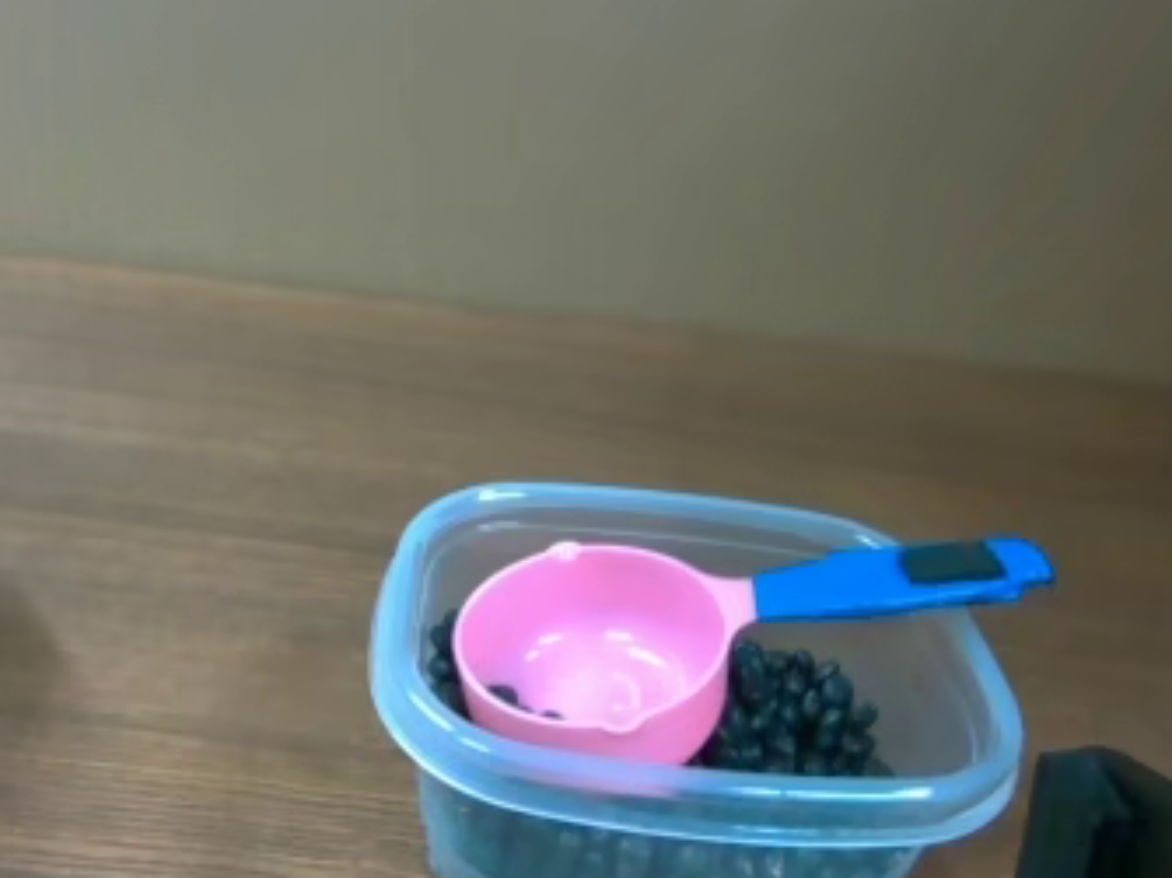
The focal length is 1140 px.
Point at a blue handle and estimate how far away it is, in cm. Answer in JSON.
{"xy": [932, 575], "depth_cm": 30.2}
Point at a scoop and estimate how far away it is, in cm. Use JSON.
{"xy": [599, 627], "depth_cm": 32.3}
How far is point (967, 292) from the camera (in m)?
0.634
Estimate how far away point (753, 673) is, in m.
0.332
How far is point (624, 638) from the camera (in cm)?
31.9
